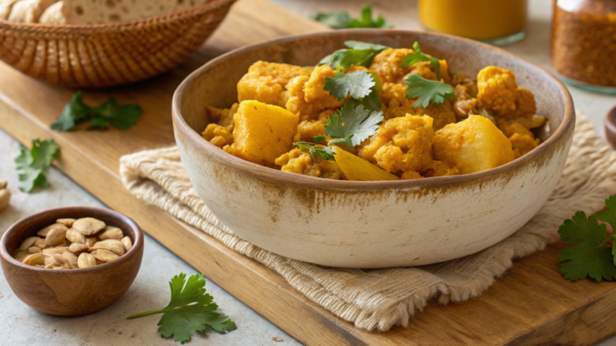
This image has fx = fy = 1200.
distance from camera to the glass jar with red spice powder at pixel column 613, row 16 in inches?
=> 29.2
Depth estimate for the ceramic bowl at pixel column 369, row 203, please. (Unit: inches)
=> 20.5
Does the camera see the surface at column 262, row 266 at a greater distance than the surface at column 29, row 163? Write 1 for yes and 0 for no.
=> 0
is the camera less than 30 inches away from the fringed cloth napkin at pixel column 391, row 285
Write 1 for yes and 0 for no.
=> 1
the surface at column 346, row 253 vs the surface at column 594, row 75, which is further away
=> surface at column 594, row 75
How far is the glass jar with red spice powder at pixel column 613, row 16 located from the fringed cloth napkin at pixel column 391, row 285 in inches?
=> 11.1
